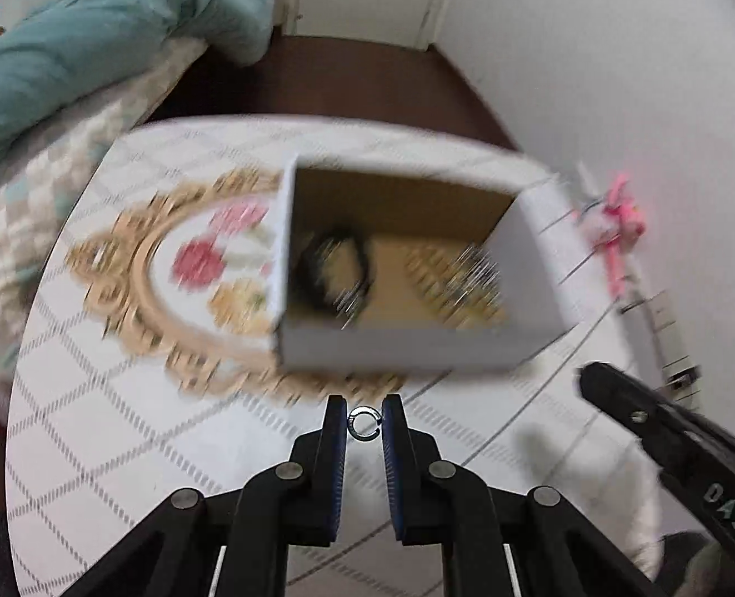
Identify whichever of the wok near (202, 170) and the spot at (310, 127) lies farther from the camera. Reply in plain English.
I don't see any wok in this image.
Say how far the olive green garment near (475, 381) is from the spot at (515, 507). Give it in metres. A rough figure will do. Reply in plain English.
I don't see an olive green garment.
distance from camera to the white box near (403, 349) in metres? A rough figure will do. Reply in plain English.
The distance from the camera to the white box near (403, 349) is 0.19m.
